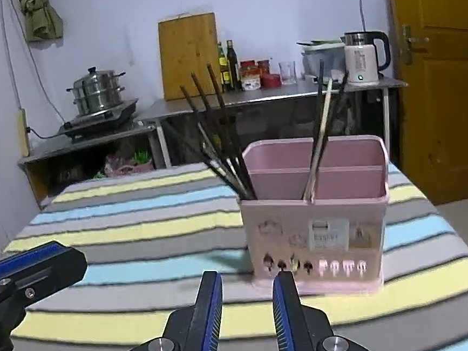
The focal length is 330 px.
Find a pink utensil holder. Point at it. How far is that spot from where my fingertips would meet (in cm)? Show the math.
Where the fingertips would meet: at (246, 290), depth ≈ 12.9 cm
Pink utensil holder: at (329, 242), depth ≈ 31.2 cm
Forward = object depth - fingertip depth = 31.2 - 12.9 = 18.3 cm
Right of the fingertips ≈ 8.1 cm
Down from the fingertips ≈ 0.6 cm
Total distance = √(forward² + right² + down²) = √(18.3² + 8.1² + 0.6²) = 20.0 cm
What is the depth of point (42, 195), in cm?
149.7
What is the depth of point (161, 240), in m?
0.487
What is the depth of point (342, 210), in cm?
29.1
